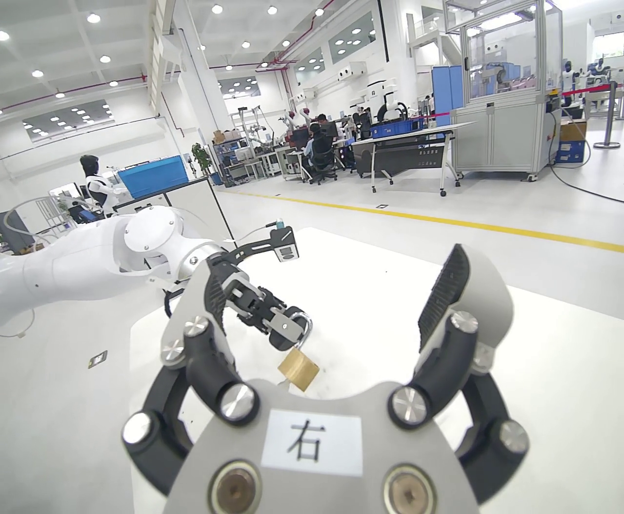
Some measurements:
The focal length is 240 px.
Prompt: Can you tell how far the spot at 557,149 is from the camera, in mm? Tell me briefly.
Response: The spot at 557,149 has a depth from the camera of 2383mm.

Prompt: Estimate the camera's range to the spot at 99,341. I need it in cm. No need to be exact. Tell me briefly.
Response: The camera is separated from the spot at 99,341 by 196cm.

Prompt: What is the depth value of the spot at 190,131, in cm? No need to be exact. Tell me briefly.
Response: In camera coordinates, the spot at 190,131 has a depth of 576cm.

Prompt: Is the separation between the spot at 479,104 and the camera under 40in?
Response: No.

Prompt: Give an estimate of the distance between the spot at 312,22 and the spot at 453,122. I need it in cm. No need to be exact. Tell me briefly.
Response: A straight line from the spot at 312,22 to the spot at 453,122 would be 493cm long.

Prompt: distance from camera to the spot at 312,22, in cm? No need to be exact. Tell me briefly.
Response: The estimated depth of the spot at 312,22 from the camera is 496cm.

